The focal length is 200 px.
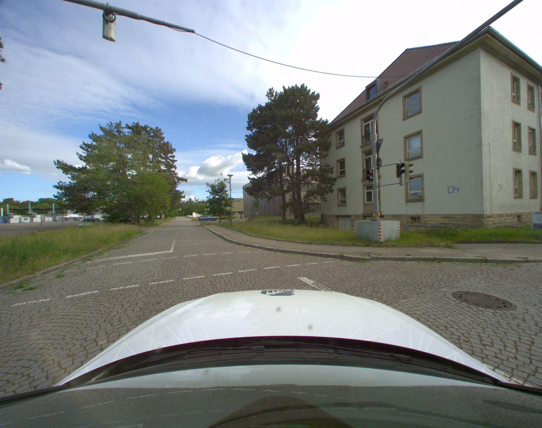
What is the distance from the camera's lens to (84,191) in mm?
33547

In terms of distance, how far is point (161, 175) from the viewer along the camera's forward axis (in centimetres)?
3449

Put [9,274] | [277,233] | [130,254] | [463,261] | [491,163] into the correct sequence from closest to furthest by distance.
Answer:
[9,274] → [463,261] → [130,254] → [277,233] → [491,163]

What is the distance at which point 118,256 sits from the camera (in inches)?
321

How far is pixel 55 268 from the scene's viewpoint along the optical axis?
615 cm

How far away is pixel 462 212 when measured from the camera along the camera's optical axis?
1394 cm

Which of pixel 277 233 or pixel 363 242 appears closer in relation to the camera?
pixel 363 242

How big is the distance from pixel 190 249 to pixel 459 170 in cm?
1787

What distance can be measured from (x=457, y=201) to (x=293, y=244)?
1281 centimetres

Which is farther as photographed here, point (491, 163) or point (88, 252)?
point (491, 163)

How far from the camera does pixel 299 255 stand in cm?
798

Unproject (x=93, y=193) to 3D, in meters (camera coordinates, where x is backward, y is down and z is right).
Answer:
(-32.26, -3.00, -28.88)

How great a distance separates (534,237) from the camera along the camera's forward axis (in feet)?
30.2

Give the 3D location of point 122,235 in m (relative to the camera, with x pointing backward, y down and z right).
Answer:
(-14.38, 1.57, -10.78)

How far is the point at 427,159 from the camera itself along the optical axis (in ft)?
51.7

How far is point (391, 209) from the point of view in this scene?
18.7 m

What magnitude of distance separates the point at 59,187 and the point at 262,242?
3769cm

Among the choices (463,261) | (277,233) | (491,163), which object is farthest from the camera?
(491,163)

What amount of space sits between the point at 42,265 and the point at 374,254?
1040 cm

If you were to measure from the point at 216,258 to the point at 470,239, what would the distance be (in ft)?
43.8

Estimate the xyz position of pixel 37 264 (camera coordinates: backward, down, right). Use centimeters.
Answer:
(-597, 151, -699)

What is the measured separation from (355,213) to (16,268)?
921 inches

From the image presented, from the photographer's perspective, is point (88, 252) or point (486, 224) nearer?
point (88, 252)
